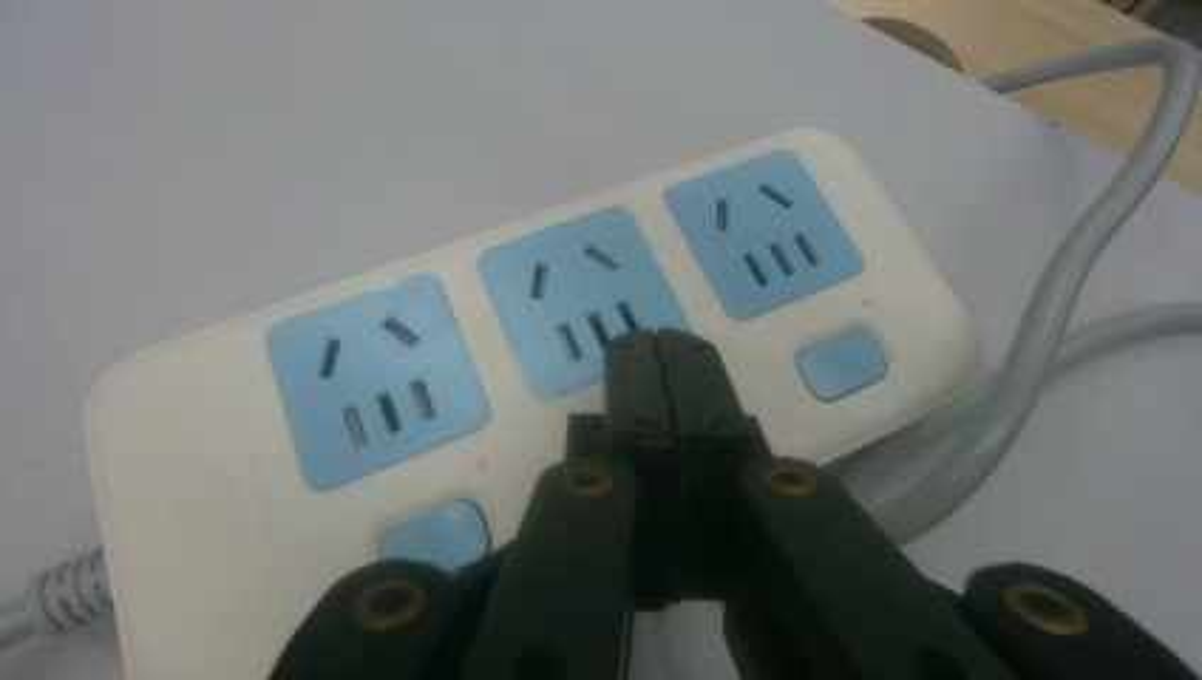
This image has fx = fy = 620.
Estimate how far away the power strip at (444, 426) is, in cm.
11.7
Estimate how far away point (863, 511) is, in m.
0.065
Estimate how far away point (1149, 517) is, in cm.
14.6
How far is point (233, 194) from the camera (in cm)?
15.9
